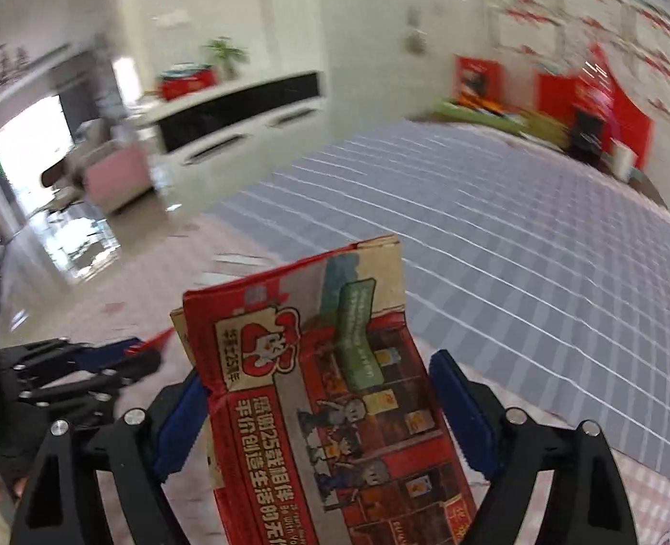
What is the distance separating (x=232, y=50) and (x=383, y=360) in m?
1.532

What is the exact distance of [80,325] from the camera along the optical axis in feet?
0.898

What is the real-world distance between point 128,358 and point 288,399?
0.420 feet

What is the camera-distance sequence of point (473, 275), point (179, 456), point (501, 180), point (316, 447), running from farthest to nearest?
point (501, 180) → point (473, 275) → point (316, 447) → point (179, 456)

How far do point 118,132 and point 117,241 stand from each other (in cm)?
201.5

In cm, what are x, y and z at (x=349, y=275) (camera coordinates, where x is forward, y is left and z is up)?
(11.1, -0.6, -0.1)

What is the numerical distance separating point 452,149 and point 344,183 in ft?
0.894

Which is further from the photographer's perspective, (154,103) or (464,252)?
(154,103)

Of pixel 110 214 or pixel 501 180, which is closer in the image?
pixel 501 180

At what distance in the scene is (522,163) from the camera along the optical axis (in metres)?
0.499

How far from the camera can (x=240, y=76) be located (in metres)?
1.173

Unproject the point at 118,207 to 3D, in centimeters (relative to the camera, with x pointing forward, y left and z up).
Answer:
(218.6, 201.4, 62.4)

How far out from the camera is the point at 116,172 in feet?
6.537

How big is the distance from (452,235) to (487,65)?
88.2 centimetres

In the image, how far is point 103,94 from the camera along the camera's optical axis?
3052mm

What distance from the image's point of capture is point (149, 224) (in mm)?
1980

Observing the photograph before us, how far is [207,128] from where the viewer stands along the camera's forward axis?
3.247 ft

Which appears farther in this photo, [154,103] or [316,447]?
[154,103]

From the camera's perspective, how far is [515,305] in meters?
0.249

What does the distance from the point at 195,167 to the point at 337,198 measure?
2.857 ft

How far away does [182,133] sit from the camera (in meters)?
0.921

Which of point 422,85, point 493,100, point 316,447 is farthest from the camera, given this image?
point 422,85

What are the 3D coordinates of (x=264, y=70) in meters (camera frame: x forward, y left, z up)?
(1.351, 0.386, 1.135)
